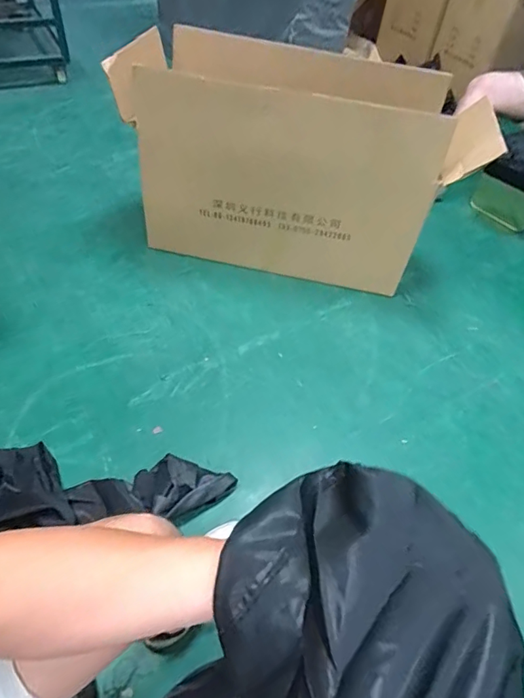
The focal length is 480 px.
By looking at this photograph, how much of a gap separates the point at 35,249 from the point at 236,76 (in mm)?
800

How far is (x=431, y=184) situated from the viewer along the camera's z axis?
1204mm

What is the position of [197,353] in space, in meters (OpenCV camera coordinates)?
(-0.170, 0.011, 1.263)

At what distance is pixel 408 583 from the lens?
330 millimetres

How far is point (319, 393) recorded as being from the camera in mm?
1214

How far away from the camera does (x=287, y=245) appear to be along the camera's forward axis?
141.3 cm

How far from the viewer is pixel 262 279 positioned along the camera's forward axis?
4.798 ft

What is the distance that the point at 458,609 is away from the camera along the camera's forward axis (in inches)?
12.39

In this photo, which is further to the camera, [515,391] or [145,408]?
[515,391]

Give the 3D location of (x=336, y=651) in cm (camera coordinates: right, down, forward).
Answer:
(4.8, 19.6, 31.1)

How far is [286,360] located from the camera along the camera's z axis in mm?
1281

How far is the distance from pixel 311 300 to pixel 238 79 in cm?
68.8

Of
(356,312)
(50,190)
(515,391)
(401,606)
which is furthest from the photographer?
(50,190)

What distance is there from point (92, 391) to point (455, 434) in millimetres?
893

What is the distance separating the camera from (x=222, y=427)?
1127mm

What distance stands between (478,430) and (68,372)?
103.2 cm

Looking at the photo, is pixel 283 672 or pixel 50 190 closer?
pixel 283 672

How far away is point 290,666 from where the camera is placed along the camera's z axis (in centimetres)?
33.7

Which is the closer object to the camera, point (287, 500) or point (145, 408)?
point (287, 500)

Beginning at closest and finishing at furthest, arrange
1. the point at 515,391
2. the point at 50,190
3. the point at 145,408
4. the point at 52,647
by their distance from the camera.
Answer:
1. the point at 52,647
2. the point at 145,408
3. the point at 515,391
4. the point at 50,190

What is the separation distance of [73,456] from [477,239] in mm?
1491

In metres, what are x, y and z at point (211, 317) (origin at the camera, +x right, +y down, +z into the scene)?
(-0.142, -0.087, 1.343)

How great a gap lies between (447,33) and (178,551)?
2585mm
